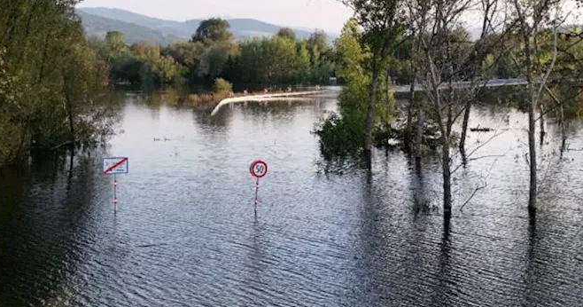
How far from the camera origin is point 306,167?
117ft

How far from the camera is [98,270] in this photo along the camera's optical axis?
18526 mm

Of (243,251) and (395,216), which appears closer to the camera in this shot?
(243,251)

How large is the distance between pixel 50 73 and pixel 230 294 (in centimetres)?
2370

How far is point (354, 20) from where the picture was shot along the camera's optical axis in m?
39.2

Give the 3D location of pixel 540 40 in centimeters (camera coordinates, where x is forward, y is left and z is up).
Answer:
(2373, -810, 370)

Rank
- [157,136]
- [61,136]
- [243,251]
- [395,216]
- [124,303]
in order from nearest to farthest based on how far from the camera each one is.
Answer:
[124,303] → [243,251] → [395,216] → [61,136] → [157,136]

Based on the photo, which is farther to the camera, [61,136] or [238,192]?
[61,136]

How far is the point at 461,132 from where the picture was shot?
45236 mm

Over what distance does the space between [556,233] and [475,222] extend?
2604 mm

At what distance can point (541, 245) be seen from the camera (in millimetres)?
20586

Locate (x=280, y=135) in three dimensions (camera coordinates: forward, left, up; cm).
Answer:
(5011, 78, 128)

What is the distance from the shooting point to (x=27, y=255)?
19.8 m

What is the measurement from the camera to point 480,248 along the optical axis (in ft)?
66.9

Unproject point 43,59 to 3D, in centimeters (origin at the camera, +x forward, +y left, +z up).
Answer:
(3556, 1231, 464)

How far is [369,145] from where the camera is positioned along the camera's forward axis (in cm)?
4040

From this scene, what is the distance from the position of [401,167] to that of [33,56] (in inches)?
727

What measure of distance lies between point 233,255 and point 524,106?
157 feet

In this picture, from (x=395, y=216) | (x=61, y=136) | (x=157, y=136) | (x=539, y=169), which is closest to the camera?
(x=395, y=216)

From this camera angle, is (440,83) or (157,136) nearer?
(440,83)

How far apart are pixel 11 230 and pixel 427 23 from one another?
49.4 feet

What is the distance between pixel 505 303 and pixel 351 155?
23.8 metres

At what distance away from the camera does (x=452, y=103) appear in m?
22.5
